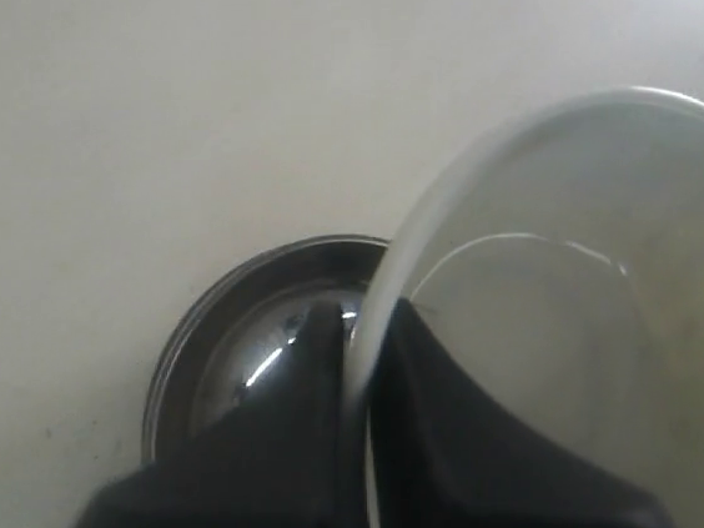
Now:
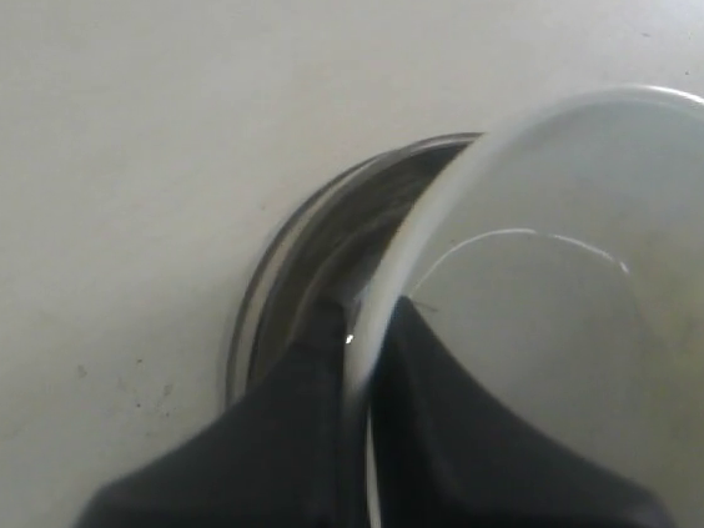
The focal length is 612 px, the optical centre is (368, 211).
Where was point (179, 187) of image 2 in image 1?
[121, 279]
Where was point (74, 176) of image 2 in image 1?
[35, 279]
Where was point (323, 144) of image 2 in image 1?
[242, 230]
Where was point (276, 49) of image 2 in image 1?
[198, 156]
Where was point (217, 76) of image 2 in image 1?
[149, 185]
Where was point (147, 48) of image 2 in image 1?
[91, 168]
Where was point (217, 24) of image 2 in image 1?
[148, 142]
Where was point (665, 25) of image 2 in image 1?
[542, 96]
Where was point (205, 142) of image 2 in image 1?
[141, 240]
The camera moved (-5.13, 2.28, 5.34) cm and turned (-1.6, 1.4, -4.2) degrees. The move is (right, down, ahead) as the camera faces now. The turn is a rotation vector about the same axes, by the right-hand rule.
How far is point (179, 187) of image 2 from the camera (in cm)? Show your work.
Match in image 1: (121, 279)
Lens distortion: small
Without the rotation = (121, 279) rotated by (1.6, -1.4, 4.2) degrees = (100, 243)
Parallax in x = 100 - 179 = -79 px
Pixels from centre = 100 - 368 = -268 px
Depth = (focal length * move right - pixels from centre * move ahead) / parallax = (612 * (-5.13) - (-268) * 5.34) / (-79) = (-3139.56 - (-1431.12)) / (-79) = -1708.44 / (-79) = 21.6 cm
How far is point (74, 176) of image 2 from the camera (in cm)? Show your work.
Match in image 1: (35, 279)
Lens distortion: small
Without the rotation = (35, 279) rotated by (1.6, -1.4, 4.2) degrees = (13, 237)
Parallax in x = 13 - 74 = -61 px
Pixels from centre = 13 - 368 = -355 px
Depth = (focal length * move right - pixels from centre * move ahead) / parallax = (612 * (-5.13) - (-355) * 5.34) / (-61) = (-3139.56 - (-1895.7)) / (-61) = -1243.86 / (-61) = 20.4 cm
